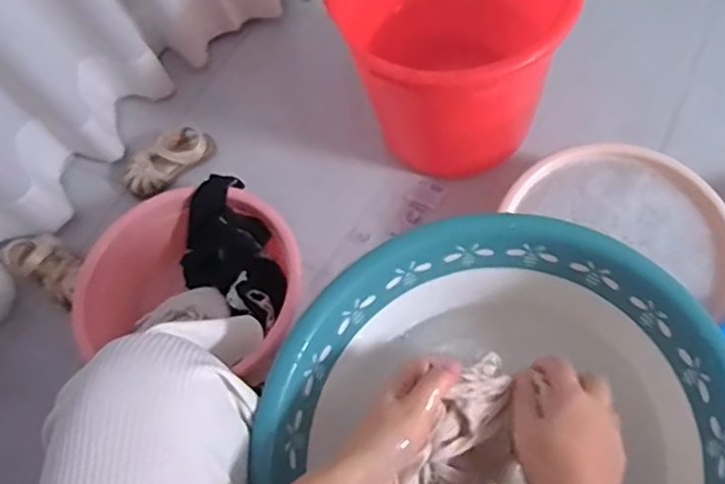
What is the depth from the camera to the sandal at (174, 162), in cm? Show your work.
Opposite edges: (126, 190), (204, 132)
Physical span across the line of sight ≈ 15.8 cm
Span in the image = sqrt((204 - 126)^2 + (190 - 132)^2) = 97 px
Focal length ≈ 590 px
Distance from the camera = focal length * physical span / span in the image = 590 * 15.8 / 97 = 96.1 cm
